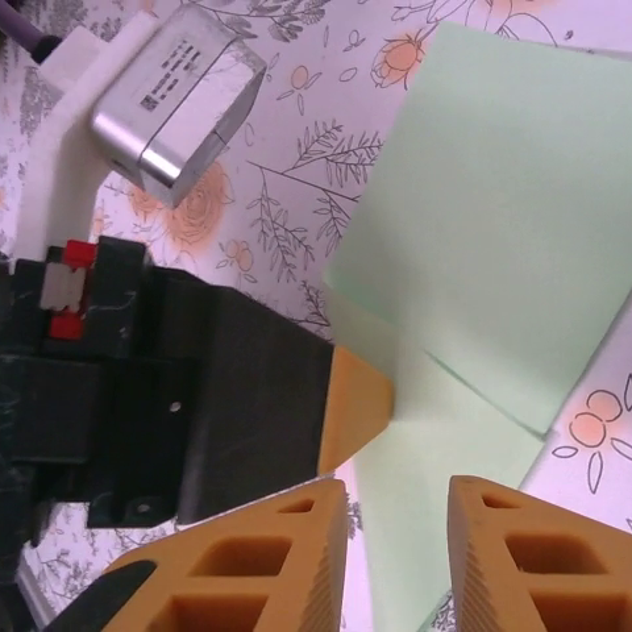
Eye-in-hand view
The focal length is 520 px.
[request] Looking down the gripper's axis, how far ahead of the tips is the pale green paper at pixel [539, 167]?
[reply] Roughly 8.7 centimetres.
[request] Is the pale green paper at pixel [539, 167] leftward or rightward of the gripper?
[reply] Right for the pale green paper at pixel [539, 167].
